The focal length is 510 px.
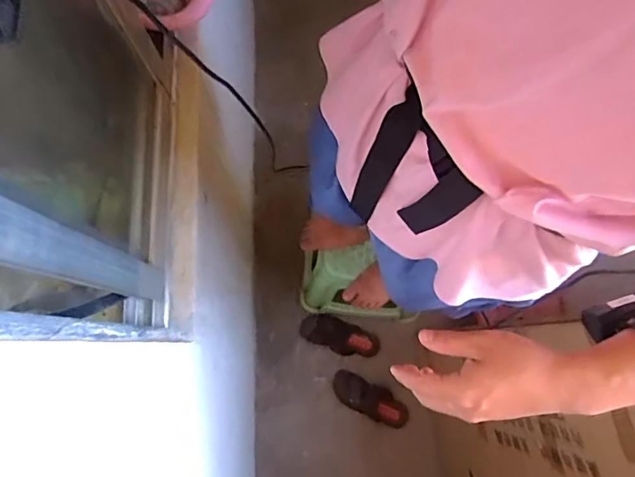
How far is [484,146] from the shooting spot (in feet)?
1.24

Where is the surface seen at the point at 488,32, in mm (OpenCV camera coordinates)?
(110, -132, 328)

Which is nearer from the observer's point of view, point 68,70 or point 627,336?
point 627,336

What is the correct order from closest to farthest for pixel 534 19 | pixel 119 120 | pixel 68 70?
pixel 534 19, pixel 68 70, pixel 119 120

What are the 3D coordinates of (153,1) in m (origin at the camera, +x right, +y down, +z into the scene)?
(-0.308, -0.444, 0.958)

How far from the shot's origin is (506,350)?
1.373 feet

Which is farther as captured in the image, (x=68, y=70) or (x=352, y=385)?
(x=352, y=385)

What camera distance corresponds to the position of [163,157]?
3.028ft

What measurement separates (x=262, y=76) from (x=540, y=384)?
147.2 centimetres

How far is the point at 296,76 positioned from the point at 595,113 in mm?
1506

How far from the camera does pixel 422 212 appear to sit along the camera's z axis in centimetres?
48.2

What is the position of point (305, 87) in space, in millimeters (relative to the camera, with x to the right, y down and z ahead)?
(-40, -508, 1724)

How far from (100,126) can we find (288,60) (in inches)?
34.04

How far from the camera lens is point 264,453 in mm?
1855

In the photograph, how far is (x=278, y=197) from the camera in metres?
1.74

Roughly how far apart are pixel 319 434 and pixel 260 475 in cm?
26.8

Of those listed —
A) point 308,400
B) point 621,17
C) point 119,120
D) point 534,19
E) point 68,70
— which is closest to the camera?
point 621,17

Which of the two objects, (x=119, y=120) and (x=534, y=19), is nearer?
(x=534, y=19)

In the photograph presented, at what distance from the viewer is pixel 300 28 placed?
167.9 centimetres

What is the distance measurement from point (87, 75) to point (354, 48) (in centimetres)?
59.1

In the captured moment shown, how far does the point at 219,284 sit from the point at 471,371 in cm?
95.1

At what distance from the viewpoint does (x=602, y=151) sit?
322mm

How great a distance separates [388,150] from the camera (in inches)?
19.23
